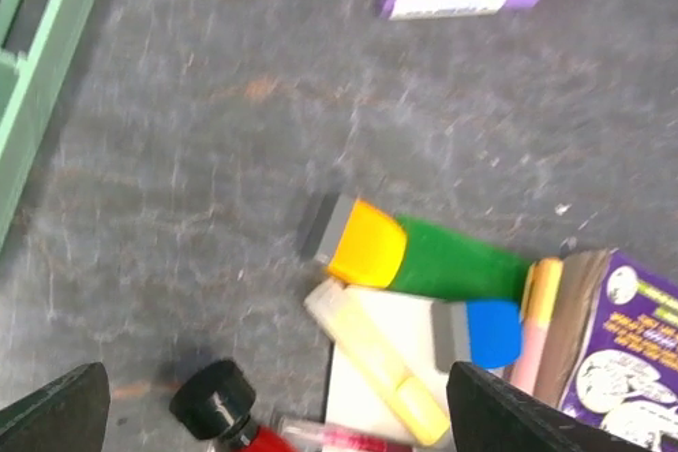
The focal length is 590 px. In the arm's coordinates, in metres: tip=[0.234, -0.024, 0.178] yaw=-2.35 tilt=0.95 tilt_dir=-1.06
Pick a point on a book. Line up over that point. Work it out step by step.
Book: at (643, 346)
Spot straight below the gripper: (163, 341)
Offset right in the image ≈ 0.293 m
Offset up in the image ≈ -0.010 m
Image right, in the arm's axes = (cos(yaw), sin(yaw)) = (cos(-2.35), sin(-2.35)) = (-0.703, -0.711)
Image up, in the arm's axes = (-sin(yaw), cos(yaw)) = (0.711, -0.703)
Move = offset right × image right + offset up × image up = 0.293 × (-0.703, -0.711) + (-0.010) × (0.711, -0.703) = (-0.213, -0.201) m
New position = tip + move = (0.234, -0.024) + (-0.213, -0.201) = (0.021, -0.225) m
Length of the move = √((-0.213)² + (-0.201)²) = 0.293 m
Already lined up (within 0.02 m)? 0.293 ≥ 0.02, so no
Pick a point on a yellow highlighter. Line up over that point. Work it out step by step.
Yellow highlighter: at (337, 312)
Spot straight below the gripper: (163, 341)
Offset right in the image ≈ 0.093 m
Offset up in the image ≈ 0.014 m
Image right, in the arm's axes = (cos(yaw), sin(yaw)) = (cos(-2.35), sin(-2.35)) = (-0.703, -0.711)
Image up, in the arm's axes = (-sin(yaw), cos(yaw)) = (0.711, -0.703)
Move = offset right × image right + offset up × image up = 0.093 × (-0.703, -0.711) + 0.014 × (0.711, -0.703) = (-0.055, -0.076) m
New position = tip + move = (0.234, -0.024) + (-0.055, -0.076) = (0.179, -0.100) m
Length of the move = √((-0.055)² + (-0.076)²) = 0.094 m
Already lined up (within 0.02 m)? 0.094 ≥ 0.02, so no
